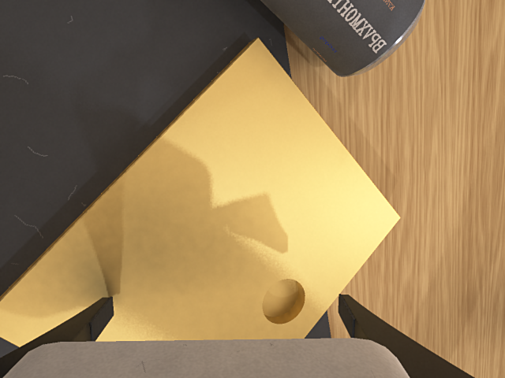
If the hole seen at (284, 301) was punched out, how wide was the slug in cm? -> Roughly 2.8 cm.
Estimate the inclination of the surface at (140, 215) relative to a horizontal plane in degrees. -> Roughly 0 deg.
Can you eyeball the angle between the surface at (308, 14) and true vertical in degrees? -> Roughly 21 deg.
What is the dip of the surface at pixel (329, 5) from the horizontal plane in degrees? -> Roughly 49 deg.
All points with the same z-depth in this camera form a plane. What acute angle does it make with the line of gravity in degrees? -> Roughly 67 deg.
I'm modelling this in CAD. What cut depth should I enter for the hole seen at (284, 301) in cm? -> Roughly 0.8 cm.
